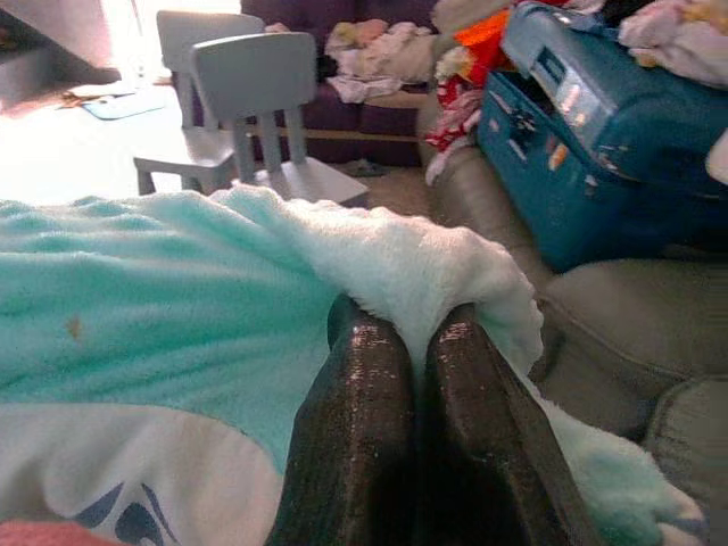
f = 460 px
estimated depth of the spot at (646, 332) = 0.508 metres
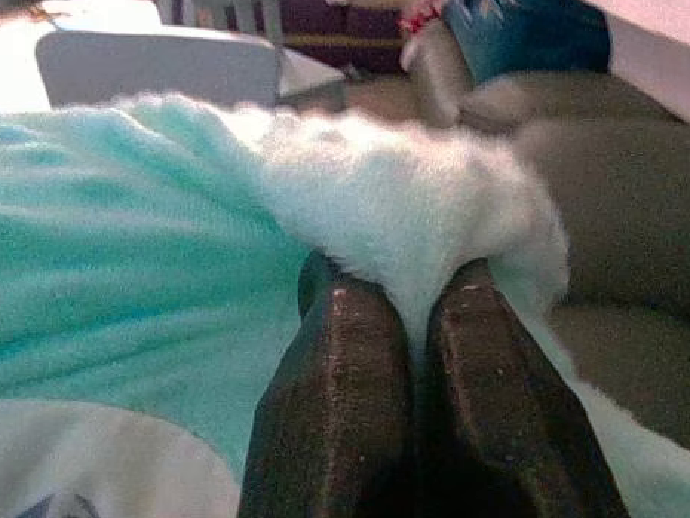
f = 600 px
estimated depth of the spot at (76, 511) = 0.097 metres
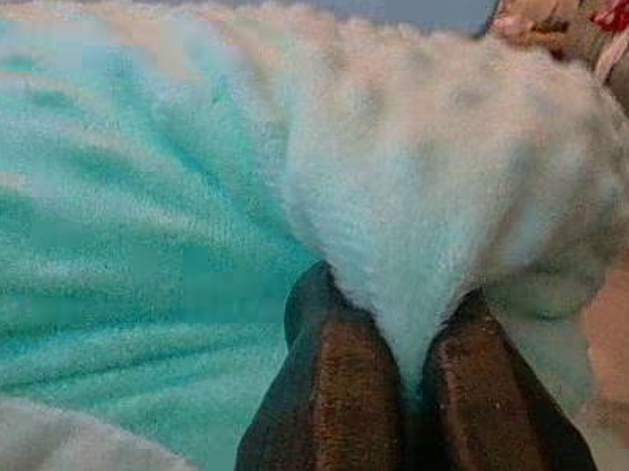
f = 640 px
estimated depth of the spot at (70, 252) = 0.104 metres
